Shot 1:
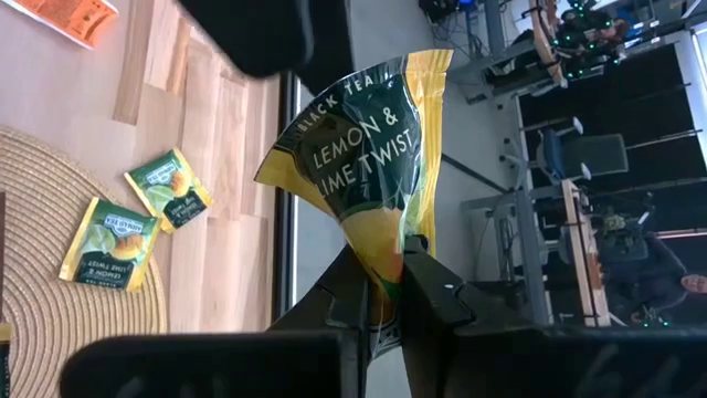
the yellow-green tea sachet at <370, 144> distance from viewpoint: 8.4 cm
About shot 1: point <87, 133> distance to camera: 34.0 cm
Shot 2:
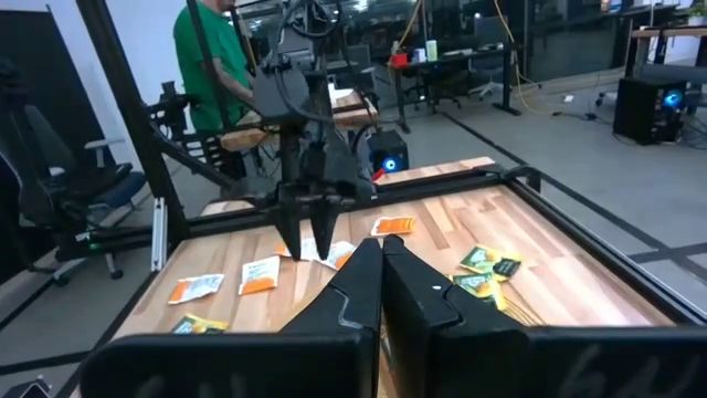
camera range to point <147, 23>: 332.8 cm
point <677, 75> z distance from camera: 280.0 cm
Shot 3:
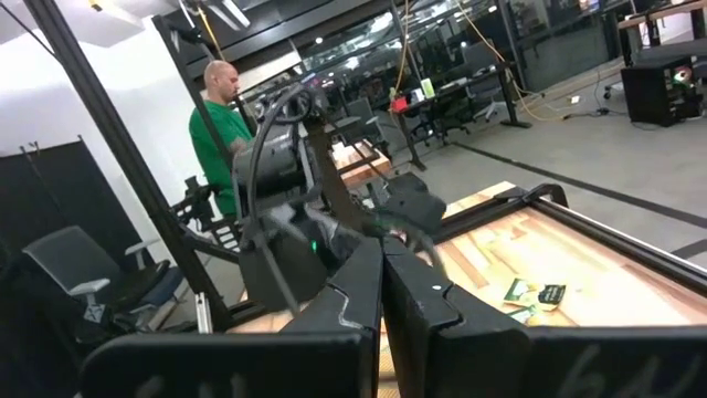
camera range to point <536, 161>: 324.9 cm
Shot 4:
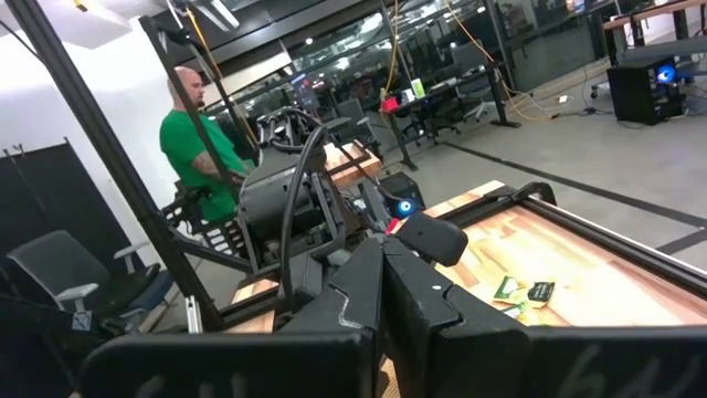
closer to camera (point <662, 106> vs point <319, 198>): point <319, 198>
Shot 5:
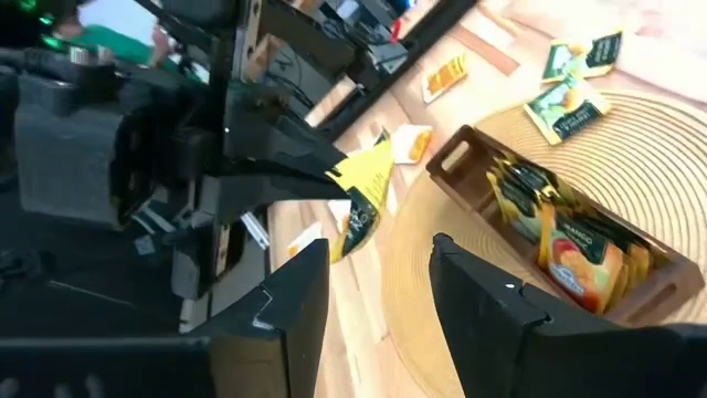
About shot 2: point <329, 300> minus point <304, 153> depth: -36.3 cm
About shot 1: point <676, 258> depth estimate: 282.3 cm
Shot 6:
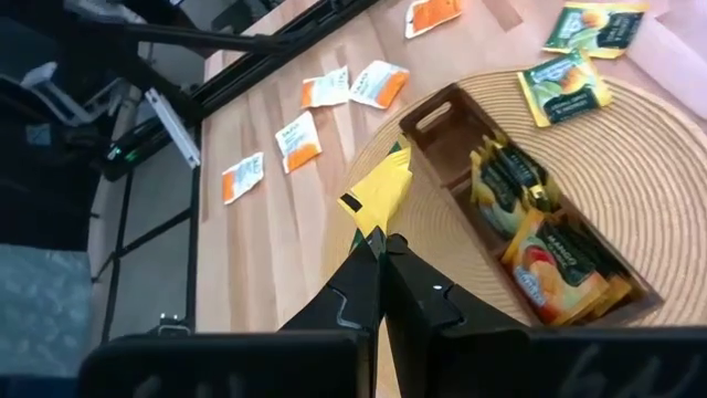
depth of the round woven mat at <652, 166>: 29.6 cm
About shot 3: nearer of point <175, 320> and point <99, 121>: point <99, 121>
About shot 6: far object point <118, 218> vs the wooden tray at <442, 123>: point <118, 218>
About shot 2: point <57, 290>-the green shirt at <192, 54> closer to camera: the green shirt at <192, 54>
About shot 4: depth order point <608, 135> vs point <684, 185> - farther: point <608, 135>
